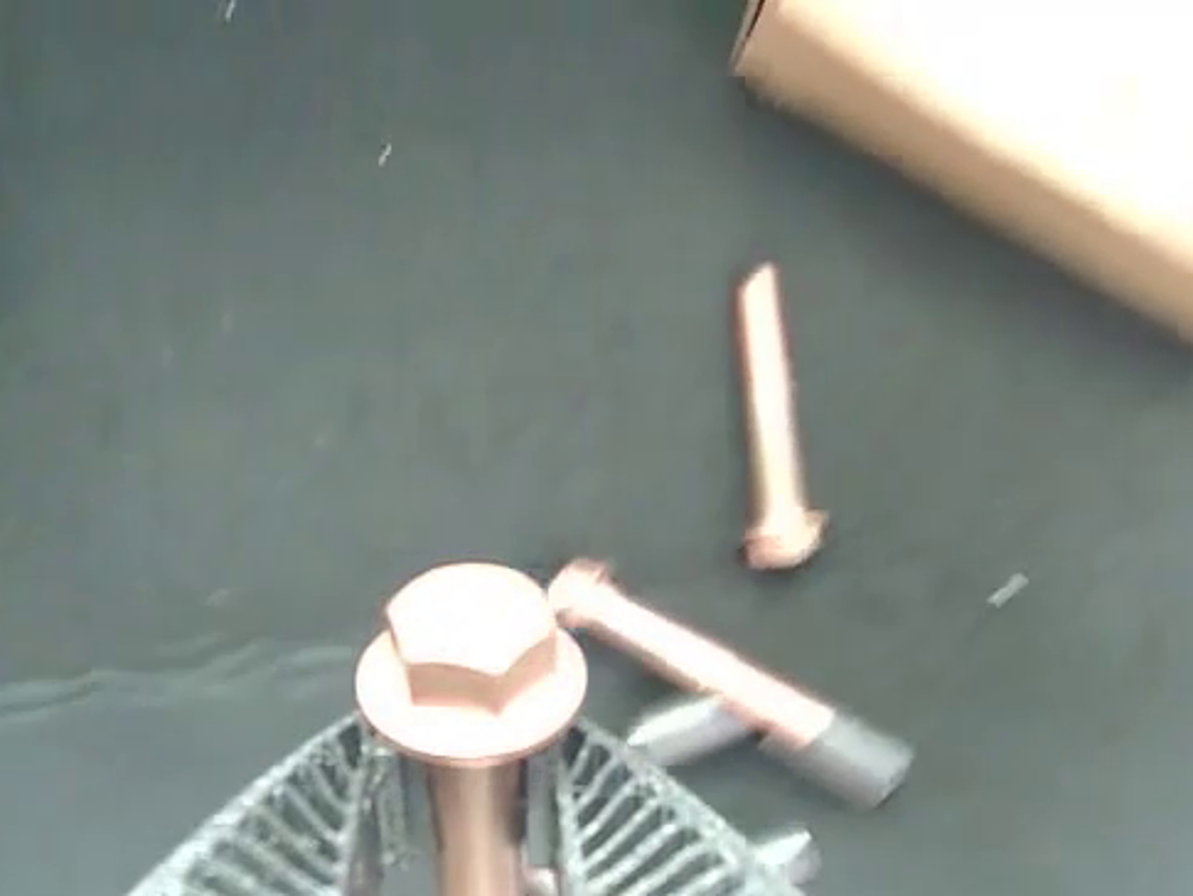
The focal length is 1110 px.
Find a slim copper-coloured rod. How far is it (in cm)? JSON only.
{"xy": [820, 737], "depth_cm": 29.2}
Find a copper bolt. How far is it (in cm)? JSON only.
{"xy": [788, 528], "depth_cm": 28.3}
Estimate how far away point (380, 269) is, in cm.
28.9
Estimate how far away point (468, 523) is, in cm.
29.1
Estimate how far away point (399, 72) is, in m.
0.288
